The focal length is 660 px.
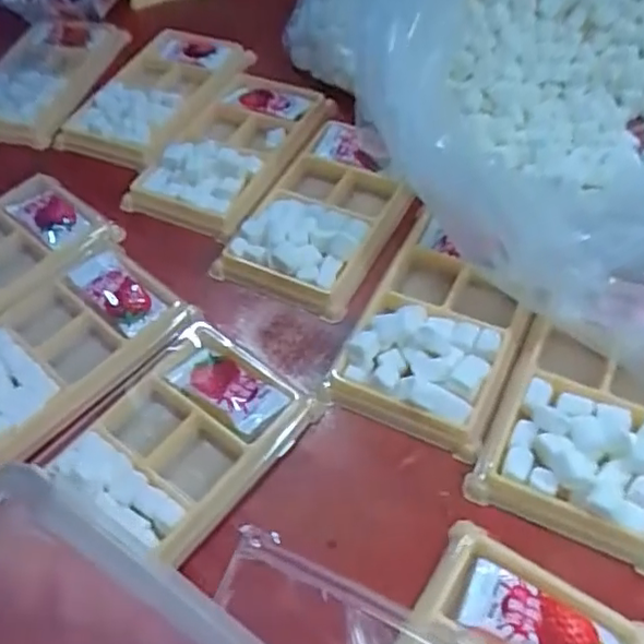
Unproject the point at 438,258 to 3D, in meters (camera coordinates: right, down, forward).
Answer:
(0.062, -0.034, 0.351)

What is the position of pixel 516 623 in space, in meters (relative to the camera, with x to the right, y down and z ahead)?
(0.071, 0.109, 0.239)

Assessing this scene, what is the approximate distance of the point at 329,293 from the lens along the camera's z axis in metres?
0.340

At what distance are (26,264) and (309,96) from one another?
210 millimetres

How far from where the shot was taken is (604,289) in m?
0.309

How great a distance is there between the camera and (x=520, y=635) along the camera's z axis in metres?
0.236

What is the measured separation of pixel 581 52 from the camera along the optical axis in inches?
16.85

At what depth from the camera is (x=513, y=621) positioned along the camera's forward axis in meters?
0.240

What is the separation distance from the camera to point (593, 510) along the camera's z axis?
10.12 inches

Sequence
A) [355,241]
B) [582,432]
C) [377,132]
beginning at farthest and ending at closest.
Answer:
[377,132], [355,241], [582,432]

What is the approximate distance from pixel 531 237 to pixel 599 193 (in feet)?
0.155

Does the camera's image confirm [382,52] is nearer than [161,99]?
Yes

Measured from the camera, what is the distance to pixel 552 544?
0.270 m

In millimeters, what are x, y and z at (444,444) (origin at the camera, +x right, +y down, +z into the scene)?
(54, 54, 292)

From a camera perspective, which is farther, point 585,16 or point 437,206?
point 585,16

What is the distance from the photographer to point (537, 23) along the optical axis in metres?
0.431

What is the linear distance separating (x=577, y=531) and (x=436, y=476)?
6.0cm

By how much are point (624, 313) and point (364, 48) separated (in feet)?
0.666

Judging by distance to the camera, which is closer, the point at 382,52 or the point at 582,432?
the point at 582,432

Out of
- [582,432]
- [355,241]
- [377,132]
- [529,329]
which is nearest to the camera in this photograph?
[582,432]

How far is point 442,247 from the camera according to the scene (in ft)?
1.172

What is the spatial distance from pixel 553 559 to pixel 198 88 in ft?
1.218

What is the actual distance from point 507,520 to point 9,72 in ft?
1.492
